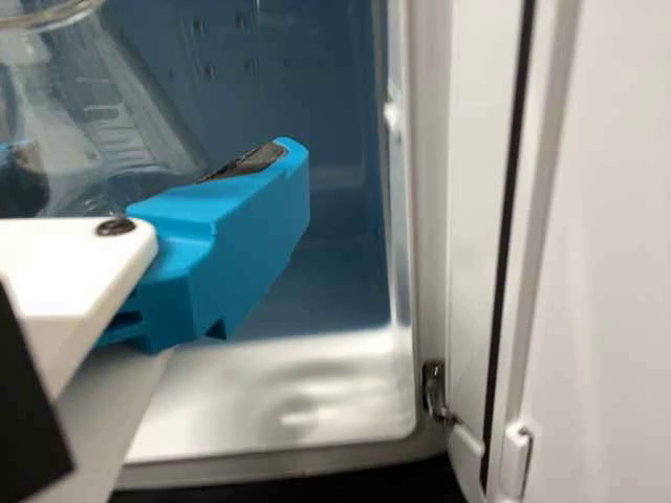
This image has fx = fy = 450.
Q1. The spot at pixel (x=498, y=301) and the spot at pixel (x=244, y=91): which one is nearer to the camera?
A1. the spot at pixel (x=498, y=301)

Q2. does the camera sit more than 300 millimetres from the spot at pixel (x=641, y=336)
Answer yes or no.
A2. no

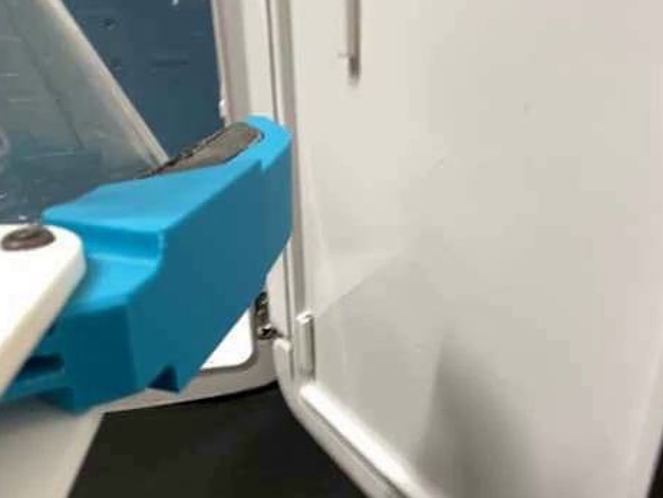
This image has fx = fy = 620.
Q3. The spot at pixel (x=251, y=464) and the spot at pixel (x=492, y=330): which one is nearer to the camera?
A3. the spot at pixel (x=492, y=330)

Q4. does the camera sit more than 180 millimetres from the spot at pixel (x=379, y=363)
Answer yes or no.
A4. yes

